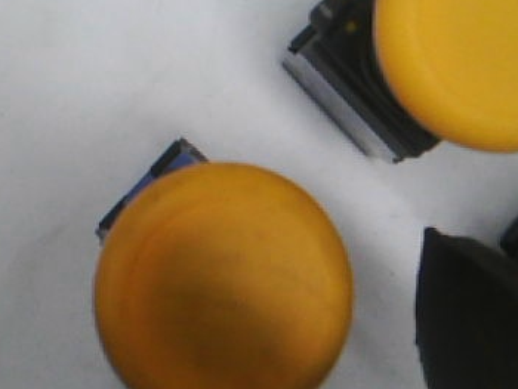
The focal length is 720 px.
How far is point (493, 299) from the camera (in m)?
0.096
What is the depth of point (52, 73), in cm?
17.8
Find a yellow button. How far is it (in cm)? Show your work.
Position in the image: (224, 275)
Opposite edges: (95, 296), (351, 296)
Size in pixels = 351 - 95 = 256 px
Actual size: about 3.7 cm
Depth = focal length * actual size / size in pixels = 720 * 3.7 / 256 = 10.4 cm
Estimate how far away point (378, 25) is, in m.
0.112
